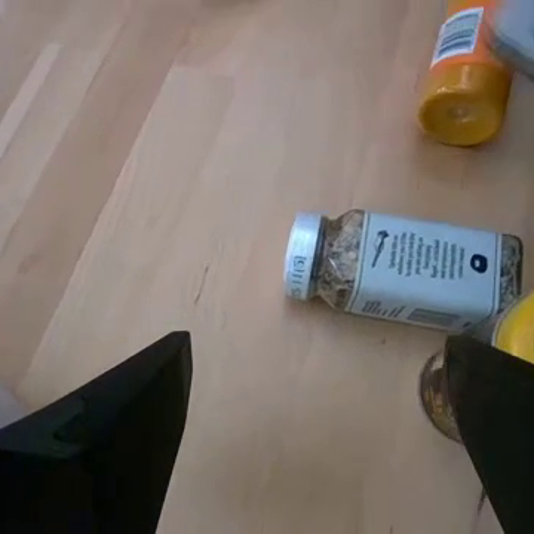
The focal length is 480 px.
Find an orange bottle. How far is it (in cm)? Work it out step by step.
Position in the image: (463, 101)
Edges: (432, 62), (511, 82)
Apparent size = √((511 − 432)² + (82 − 62)²) = 81 px
Real size ≈ 4.3 cm
Distance = focal length × real size / apparent size = 480 × 4.3 / 81 = 25.5 cm
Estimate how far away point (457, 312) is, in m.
0.220
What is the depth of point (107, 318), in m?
0.270
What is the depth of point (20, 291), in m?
0.279
